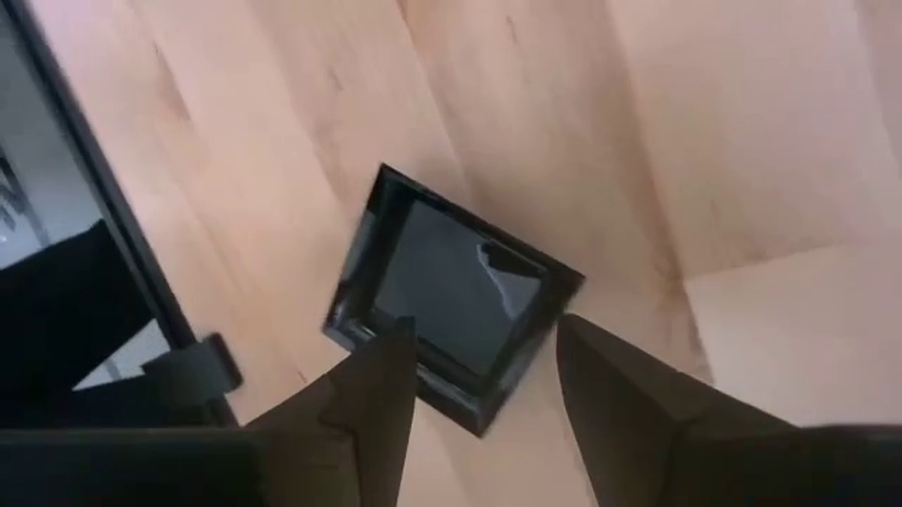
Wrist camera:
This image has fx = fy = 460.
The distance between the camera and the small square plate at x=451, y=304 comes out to 14.0 cm.
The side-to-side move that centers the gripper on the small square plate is 1.0 cm to the left.
